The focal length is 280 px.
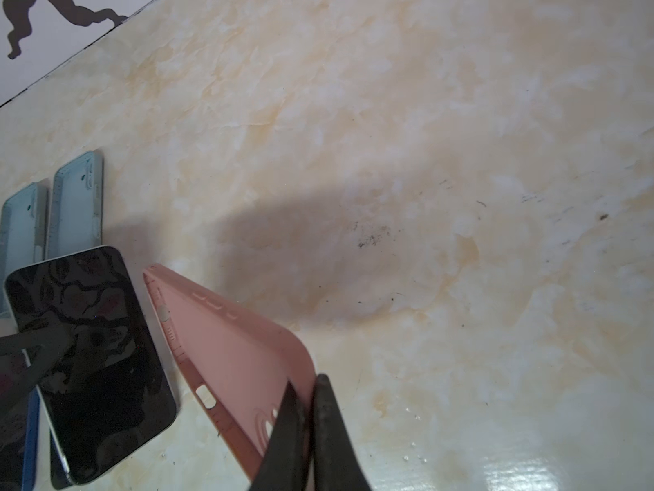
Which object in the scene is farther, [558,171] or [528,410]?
[558,171]

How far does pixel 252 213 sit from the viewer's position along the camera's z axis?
0.246 meters

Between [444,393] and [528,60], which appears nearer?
[444,393]

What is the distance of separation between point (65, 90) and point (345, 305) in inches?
19.66

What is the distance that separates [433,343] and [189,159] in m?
0.275

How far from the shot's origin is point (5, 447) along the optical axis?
25.3 centimetres

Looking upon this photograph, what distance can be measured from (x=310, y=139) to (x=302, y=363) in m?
0.205

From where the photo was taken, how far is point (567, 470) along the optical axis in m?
0.165

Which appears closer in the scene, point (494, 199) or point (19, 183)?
point (494, 199)

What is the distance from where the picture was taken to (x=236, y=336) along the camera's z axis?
0.340 feet

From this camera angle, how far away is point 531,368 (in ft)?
0.579

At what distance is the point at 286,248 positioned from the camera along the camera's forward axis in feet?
0.758

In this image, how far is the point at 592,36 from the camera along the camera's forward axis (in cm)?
20.5

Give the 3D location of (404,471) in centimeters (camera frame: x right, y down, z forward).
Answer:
(4.7, 13.1, 18.2)

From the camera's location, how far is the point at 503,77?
0.215m

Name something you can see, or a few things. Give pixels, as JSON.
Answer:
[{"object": "case", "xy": [232, 340]}]

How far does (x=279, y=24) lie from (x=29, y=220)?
1.264ft

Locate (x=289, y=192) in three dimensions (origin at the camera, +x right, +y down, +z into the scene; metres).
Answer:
(-0.034, -0.045, 0.241)
